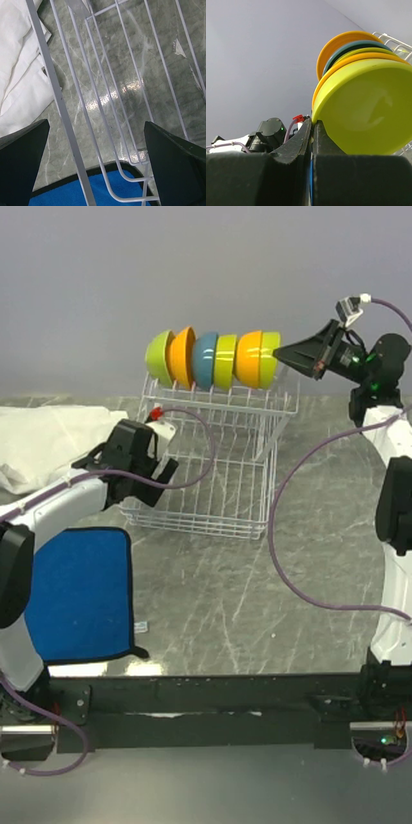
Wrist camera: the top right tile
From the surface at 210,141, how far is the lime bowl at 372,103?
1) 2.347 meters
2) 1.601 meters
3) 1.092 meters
3)
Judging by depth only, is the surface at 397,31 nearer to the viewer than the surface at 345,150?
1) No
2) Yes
1)
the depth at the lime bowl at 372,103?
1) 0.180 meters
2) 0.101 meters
1)
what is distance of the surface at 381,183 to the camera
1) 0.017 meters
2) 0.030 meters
2)
